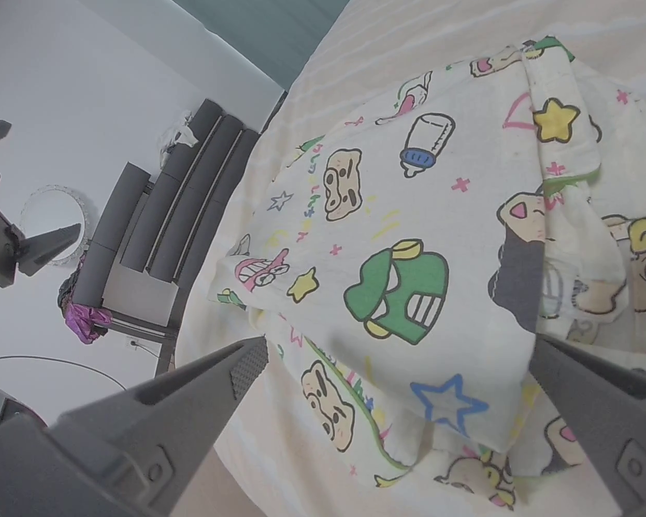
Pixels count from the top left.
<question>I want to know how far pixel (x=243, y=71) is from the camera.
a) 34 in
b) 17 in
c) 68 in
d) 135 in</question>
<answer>c</answer>
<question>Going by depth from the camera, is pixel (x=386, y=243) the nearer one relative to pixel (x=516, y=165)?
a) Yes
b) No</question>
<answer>b</answer>
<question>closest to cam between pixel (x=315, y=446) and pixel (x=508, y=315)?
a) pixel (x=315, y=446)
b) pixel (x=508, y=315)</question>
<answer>b</answer>
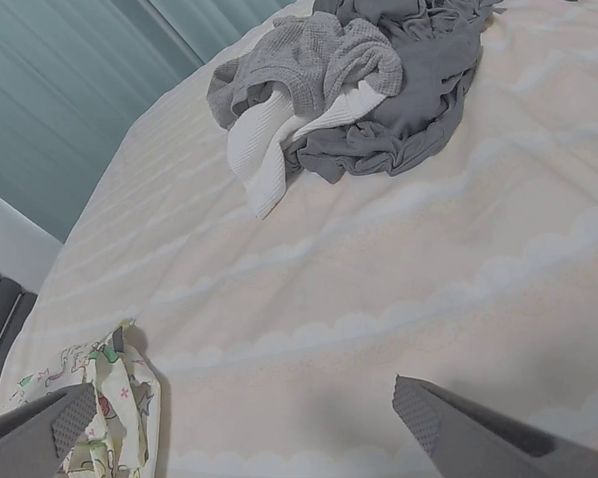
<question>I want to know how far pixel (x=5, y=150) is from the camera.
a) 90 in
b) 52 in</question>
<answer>b</answer>
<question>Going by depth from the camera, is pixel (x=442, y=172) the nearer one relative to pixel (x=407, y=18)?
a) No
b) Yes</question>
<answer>b</answer>
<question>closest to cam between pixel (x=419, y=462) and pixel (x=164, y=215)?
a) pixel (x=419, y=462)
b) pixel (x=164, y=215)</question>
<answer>a</answer>
